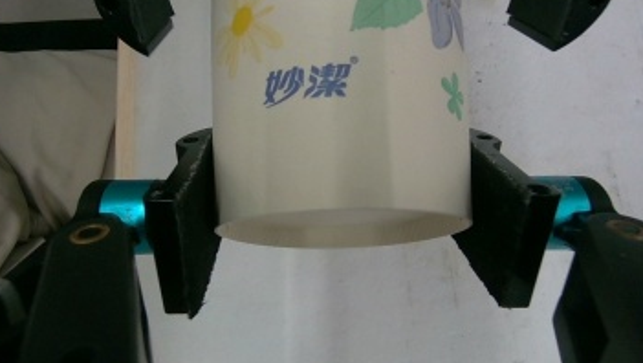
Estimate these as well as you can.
Report the depth value at the spot at (438, 182). Report lengths in cm. Roughly is fine. Just the number.
7
Is the spot at (312, 90) more remote from the camera than the spot at (627, 202)?
No
Range to the spot at (158, 347)? Report lengths in cm. Roughly is fine. Just the number.
20
Guess how far the spot at (642, 156) is from the lens. Report lengths in cm. Roughly is fine. Just the number.
22
